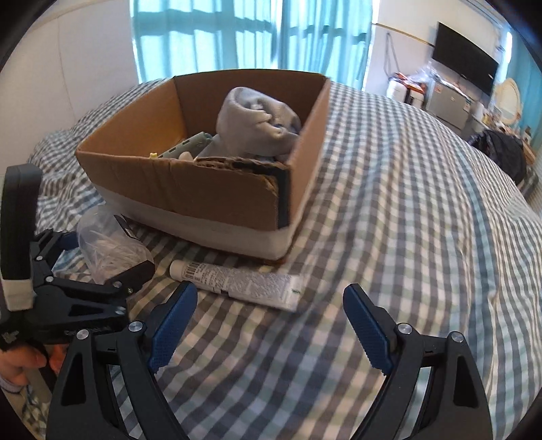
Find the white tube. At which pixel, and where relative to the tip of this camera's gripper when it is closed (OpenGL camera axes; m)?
(237, 281), offset (-0.026, -0.004, -0.025)

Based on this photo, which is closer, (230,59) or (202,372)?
(202,372)

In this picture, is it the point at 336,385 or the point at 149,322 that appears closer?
the point at 149,322

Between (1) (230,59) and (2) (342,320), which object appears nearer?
(2) (342,320)

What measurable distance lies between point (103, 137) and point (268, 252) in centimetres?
21.3

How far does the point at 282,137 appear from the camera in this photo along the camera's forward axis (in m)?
0.154

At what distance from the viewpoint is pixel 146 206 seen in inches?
5.62

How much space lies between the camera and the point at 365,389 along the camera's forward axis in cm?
9.4

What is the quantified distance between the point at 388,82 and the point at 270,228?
2161 millimetres

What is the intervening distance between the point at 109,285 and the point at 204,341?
0.081 m

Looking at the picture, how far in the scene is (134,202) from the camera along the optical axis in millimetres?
145

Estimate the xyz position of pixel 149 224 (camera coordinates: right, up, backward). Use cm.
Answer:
(-11.4, 0.3, -17.4)

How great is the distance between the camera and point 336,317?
130mm

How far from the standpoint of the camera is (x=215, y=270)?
16.2 cm

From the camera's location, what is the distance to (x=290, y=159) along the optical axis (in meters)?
0.088

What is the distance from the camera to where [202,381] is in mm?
108

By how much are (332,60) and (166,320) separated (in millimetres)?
2380

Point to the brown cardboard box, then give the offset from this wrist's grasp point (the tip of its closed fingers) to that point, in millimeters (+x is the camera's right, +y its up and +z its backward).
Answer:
(216, 196), offset (-30, 53, 19)

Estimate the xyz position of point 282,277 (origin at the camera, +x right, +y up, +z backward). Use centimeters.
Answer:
(0.9, -3.8, -15.8)
